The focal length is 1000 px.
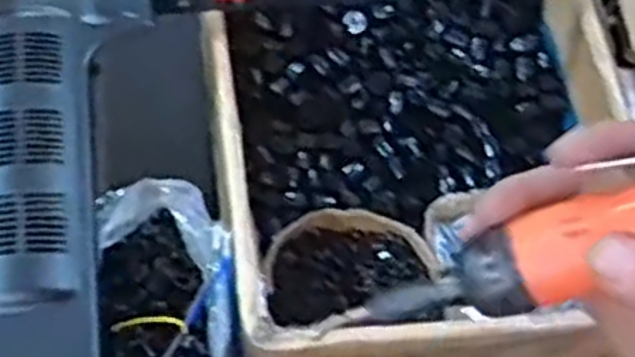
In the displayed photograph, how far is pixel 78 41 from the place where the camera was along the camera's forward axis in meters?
0.773

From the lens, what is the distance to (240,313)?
0.756 meters

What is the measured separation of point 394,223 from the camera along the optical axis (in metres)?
0.904

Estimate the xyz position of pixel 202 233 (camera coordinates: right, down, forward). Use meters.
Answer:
(-0.092, 0.043, 0.788)

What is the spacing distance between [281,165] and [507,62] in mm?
243

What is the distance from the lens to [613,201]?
1.423ft

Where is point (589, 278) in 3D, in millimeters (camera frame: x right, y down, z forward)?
(108, 40, 415)

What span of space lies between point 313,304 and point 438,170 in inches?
7.54

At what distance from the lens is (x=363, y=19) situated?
1.003 metres

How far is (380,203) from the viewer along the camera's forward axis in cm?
95.7

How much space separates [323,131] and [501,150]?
0.557 ft

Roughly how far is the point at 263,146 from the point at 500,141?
226 millimetres

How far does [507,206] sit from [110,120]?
653 mm

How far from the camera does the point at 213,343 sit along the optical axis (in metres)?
0.741

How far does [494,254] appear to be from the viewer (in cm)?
44.7

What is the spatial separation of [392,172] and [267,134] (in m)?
0.127

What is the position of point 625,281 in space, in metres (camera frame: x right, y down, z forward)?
(0.120, 0.040, 0.407)

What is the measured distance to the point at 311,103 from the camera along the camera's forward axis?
0.984 meters
